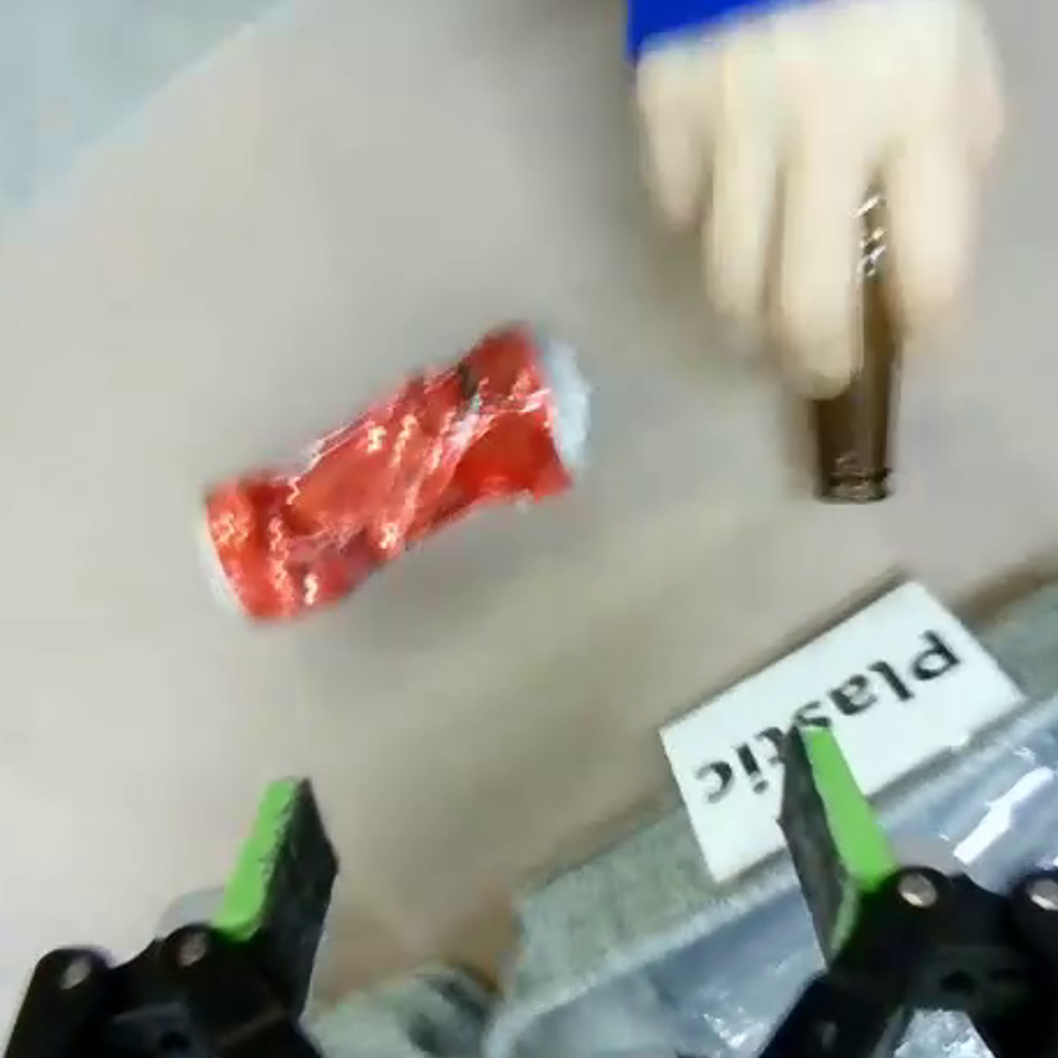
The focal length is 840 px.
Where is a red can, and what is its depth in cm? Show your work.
Location: (394, 478)
Endpoints: (213, 563), (584, 384)
Size in the image = sqrt((584 - 213)^2 + (563 - 384)^2) = 412 px
Real size: about 13.0 cm
Depth = focal length * real size / size in the image = 840 * 13.0 / 412 = 26.5 cm
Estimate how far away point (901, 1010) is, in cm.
7.7
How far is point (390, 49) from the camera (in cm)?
26.8
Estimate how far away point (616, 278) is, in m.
0.280
